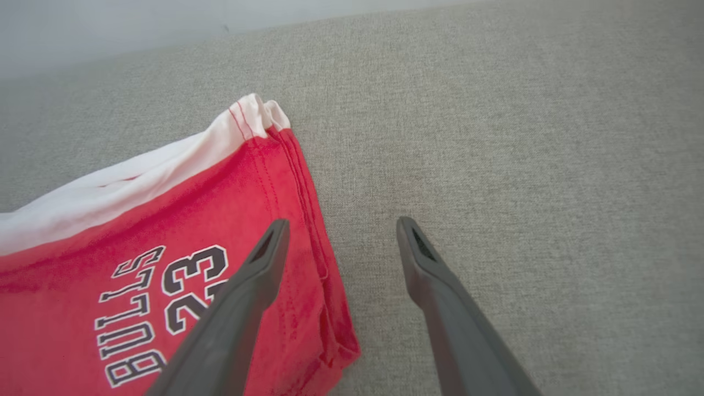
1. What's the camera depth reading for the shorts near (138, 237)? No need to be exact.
143 mm
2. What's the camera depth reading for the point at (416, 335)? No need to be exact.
120 mm
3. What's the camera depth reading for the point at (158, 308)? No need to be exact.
124 mm
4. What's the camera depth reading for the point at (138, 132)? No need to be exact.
189 mm
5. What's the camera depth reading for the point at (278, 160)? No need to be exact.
153 mm
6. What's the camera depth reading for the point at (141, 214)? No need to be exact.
144 mm
